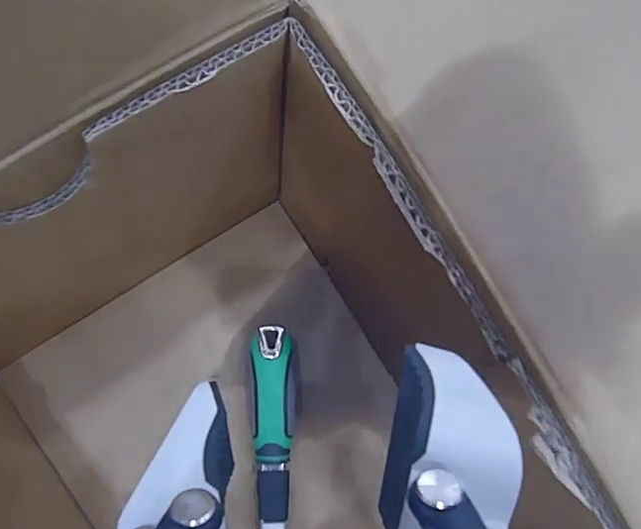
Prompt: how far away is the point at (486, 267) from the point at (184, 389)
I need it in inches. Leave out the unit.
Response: 8.5

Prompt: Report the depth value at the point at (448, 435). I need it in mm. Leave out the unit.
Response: 92

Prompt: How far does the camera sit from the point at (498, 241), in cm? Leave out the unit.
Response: 17.0

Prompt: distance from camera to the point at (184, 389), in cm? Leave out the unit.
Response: 30.2

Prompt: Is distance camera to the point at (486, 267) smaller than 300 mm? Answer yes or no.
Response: yes

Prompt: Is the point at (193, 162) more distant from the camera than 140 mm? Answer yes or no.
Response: yes

